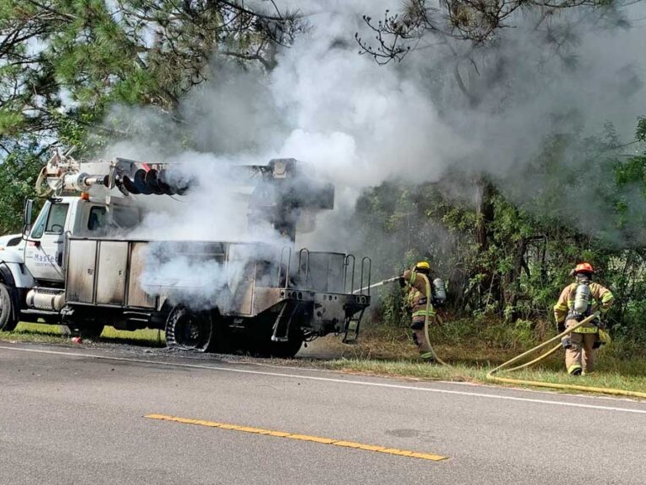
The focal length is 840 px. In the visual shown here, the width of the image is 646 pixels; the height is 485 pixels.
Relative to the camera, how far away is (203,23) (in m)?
15.5

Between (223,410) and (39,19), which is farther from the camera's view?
(39,19)

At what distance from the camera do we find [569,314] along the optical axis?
11.2 m

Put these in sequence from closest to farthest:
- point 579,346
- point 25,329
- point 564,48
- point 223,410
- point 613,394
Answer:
1. point 223,410
2. point 613,394
3. point 579,346
4. point 564,48
5. point 25,329

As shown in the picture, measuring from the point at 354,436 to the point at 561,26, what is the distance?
892cm

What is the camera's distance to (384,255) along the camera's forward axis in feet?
57.4

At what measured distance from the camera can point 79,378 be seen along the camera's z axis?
9.19m

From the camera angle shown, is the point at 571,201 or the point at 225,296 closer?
the point at 225,296

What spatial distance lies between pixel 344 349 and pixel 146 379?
20.4 feet

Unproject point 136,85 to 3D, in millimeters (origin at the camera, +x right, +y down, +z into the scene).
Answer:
(-3554, -2993, 16013)

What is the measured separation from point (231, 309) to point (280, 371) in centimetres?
168

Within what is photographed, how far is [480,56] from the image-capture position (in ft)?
43.8

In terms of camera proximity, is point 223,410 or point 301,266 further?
point 301,266

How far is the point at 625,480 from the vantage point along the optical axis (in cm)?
514

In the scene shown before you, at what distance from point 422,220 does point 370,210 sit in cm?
109

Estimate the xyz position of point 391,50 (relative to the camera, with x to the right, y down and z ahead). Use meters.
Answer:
(1.05, -2.96, 13.03)

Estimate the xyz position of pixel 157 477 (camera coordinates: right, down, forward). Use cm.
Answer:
(-100, 141, 506)

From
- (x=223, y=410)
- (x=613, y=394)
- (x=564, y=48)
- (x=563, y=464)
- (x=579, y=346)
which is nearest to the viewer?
(x=563, y=464)

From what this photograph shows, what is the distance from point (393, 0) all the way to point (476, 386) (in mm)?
6360

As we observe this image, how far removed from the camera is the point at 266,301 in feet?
37.7

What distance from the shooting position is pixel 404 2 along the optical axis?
12.8 m

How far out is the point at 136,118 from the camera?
17866mm

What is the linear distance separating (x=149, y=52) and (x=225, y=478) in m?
12.4
